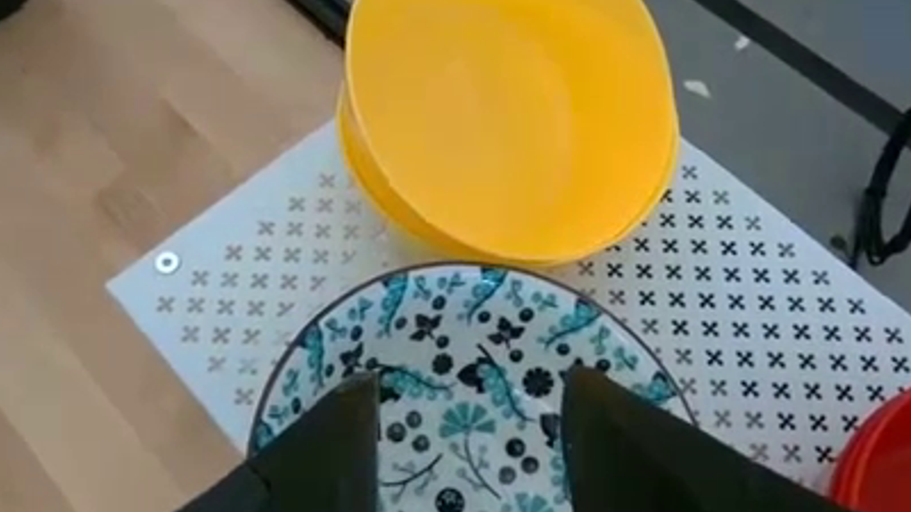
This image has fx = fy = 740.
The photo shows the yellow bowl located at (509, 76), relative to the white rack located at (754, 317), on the left.
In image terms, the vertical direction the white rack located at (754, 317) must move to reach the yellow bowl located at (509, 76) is up.
